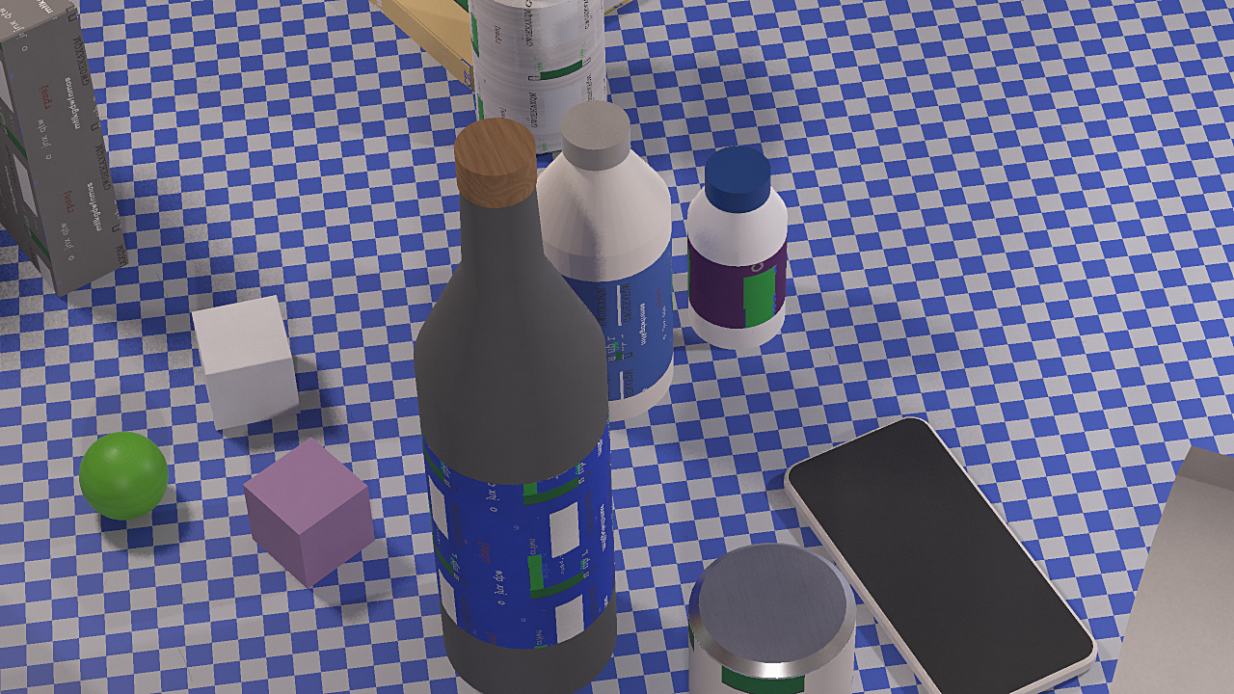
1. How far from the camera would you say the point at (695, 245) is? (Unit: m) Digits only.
1.47
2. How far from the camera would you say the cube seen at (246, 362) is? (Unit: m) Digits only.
1.46
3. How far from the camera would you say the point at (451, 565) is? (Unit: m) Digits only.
1.33
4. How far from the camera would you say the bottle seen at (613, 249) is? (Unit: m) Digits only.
1.40
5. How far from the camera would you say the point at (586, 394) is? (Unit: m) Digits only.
1.25
